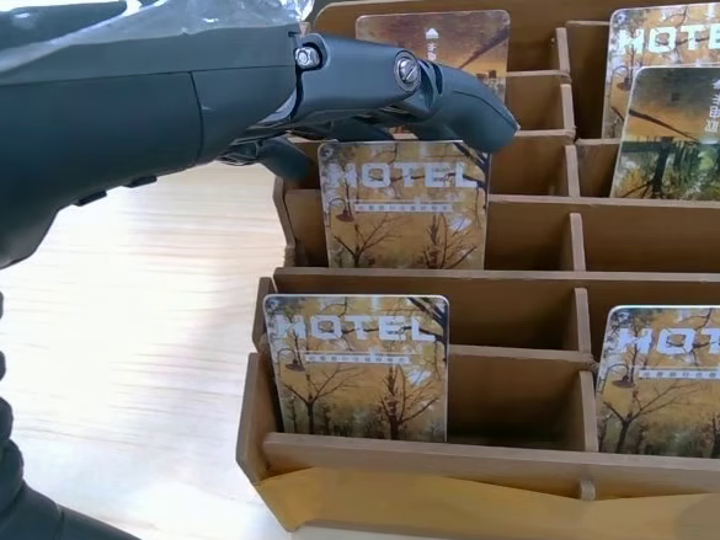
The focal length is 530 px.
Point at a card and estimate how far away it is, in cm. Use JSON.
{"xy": [360, 345], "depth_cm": 15.0}
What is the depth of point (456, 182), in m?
0.163
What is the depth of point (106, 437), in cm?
23.6
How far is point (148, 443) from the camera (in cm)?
23.1
